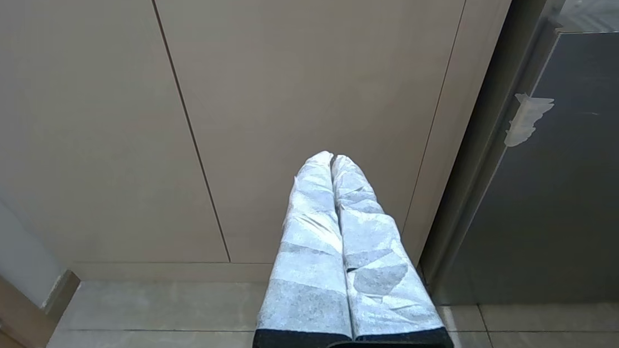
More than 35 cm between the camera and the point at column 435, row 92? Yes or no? Yes
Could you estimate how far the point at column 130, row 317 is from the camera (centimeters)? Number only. 98.8
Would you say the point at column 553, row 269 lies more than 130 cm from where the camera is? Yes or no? No
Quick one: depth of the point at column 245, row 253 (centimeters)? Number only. 96.6
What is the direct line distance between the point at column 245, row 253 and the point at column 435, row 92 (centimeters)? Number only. 62.0
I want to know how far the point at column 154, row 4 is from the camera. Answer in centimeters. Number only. 51.3
